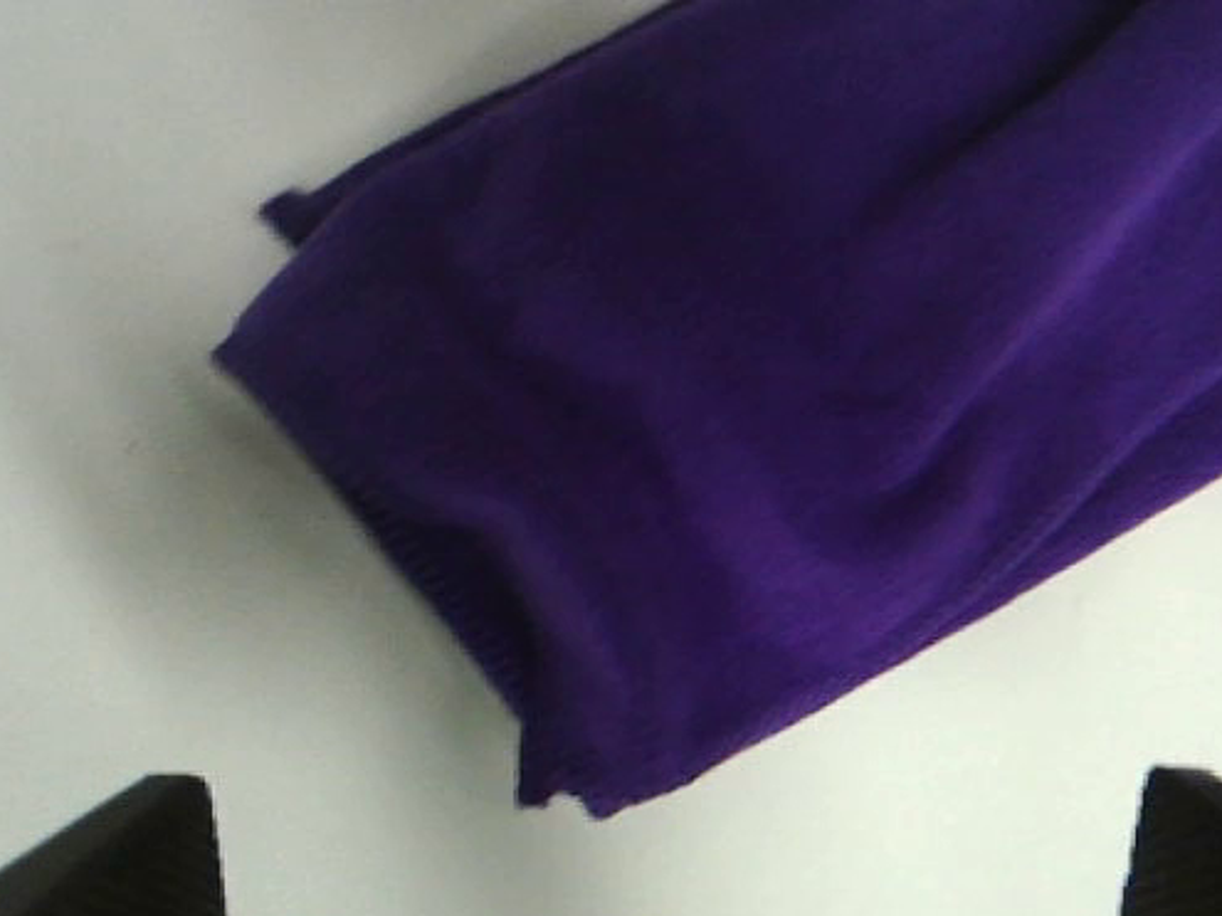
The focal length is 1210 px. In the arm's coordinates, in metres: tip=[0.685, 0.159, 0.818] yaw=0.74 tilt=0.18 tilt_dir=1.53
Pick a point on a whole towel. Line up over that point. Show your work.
Whole towel: at (761, 339)
Where the gripper would land: (611, 635)
Offset right in the picture ≈ 0.022 m
Offset up in the picture ≈ 0.046 m
Picture right, in the arm's axes = (cos(yaw), sin(yaw)) = (cos(0.74), sin(0.74)) = (0.738, 0.674)
Picture up, in the arm's axes = (-sin(yaw), cos(yaw)) = (-0.674, 0.738)
Move = offset right · picture right + offset up · picture up = 0.022 · (0.738, 0.674) + 0.046 · (-0.674, 0.738) = (-0.015, 0.049) m
Target = tip + move = (0.685, 0.159) + (-0.015, 0.049) = (0.670, 0.208) m
Distance to move = √((-0.015)² + 0.049²) = 0.051 m
Already lined up (within 0.02 m)? 0.051 ≥ 0.02, so no
